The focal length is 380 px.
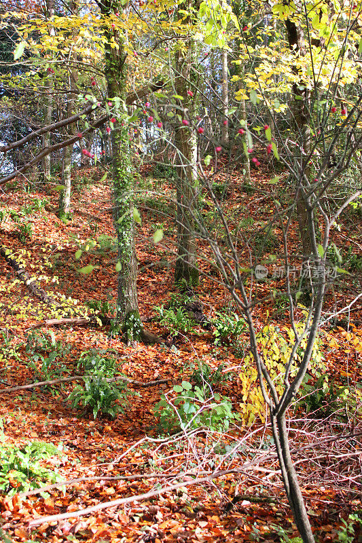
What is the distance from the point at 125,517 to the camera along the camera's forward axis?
239 centimetres

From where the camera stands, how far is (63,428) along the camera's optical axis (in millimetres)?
3762

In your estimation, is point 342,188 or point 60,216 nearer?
point 342,188

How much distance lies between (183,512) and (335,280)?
5.91 feet

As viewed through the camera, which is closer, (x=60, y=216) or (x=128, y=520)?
(x=128, y=520)

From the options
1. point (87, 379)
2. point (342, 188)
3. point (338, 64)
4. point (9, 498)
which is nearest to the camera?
point (9, 498)

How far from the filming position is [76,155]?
1720cm

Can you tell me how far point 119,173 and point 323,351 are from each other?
381cm

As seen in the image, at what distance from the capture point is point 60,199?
35.1ft

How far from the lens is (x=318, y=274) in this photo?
6.60ft

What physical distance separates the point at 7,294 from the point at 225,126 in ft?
20.0

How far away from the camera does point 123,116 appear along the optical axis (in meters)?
1.86

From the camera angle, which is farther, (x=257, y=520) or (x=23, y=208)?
(x=23, y=208)

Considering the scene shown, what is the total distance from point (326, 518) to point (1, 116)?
12.1 meters

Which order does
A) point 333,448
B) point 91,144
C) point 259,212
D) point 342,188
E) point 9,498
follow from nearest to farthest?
point 9,498, point 333,448, point 342,188, point 259,212, point 91,144

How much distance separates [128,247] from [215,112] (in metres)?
3.73

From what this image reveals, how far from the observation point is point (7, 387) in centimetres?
448

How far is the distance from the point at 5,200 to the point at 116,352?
7244 mm

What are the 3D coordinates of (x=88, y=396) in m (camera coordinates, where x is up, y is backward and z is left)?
(-1.29, -3.96, 0.96)

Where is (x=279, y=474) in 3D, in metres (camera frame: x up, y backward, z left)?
(-1.46, -2.75, -0.71)

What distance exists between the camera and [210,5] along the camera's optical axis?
3363 mm

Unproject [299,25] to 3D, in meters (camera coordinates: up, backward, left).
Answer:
(3.49, -5.41, -1.67)

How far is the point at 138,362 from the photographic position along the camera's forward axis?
5.38 m
